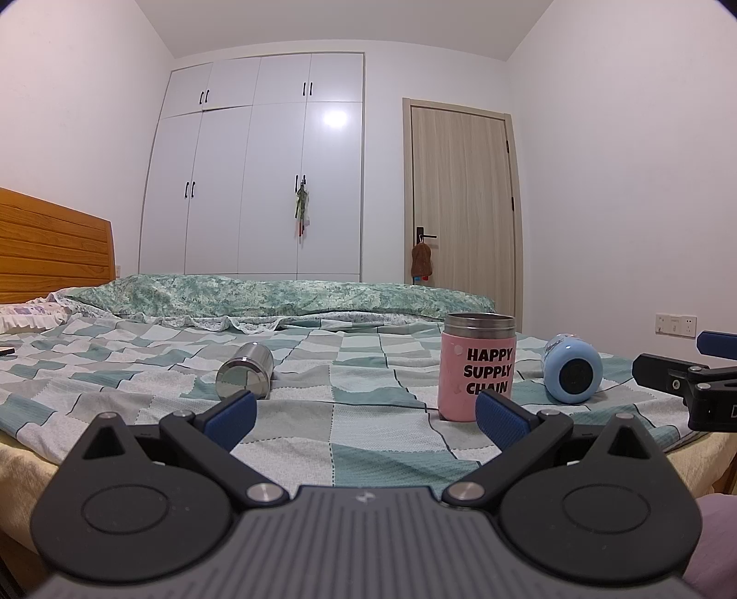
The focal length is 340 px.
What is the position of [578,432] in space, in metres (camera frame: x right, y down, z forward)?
(0.063, 0.037, 0.083)

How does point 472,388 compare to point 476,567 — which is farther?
point 472,388

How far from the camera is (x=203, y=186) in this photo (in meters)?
2.275

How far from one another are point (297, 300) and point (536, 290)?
189.7 cm

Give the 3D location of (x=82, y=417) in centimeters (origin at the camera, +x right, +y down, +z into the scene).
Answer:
(-30.3, 11.6, 25.8)

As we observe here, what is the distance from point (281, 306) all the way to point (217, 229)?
1.506 m

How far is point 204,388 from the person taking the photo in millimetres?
420

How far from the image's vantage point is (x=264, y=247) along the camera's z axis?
2326 mm

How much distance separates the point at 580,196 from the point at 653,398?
6.355ft

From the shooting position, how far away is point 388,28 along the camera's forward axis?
2175mm

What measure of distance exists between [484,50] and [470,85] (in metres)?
0.466

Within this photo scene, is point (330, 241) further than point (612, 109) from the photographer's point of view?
Yes

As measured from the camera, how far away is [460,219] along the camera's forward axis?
2430 millimetres

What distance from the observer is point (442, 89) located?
238.5 centimetres

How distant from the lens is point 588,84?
1.449 meters

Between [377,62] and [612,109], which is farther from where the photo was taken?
[377,62]

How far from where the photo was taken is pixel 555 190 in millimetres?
2028

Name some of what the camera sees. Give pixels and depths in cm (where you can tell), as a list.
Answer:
- steel cup (245, 371): 38.4 cm
- folded green quilt (277, 295): 121.3 cm
- bed (350, 415): 35.3 cm
- wooden headboard (51, 244)
- white wardrobe (258, 175): 230.2 cm
- light blue cup (572, 367): 36.7 cm
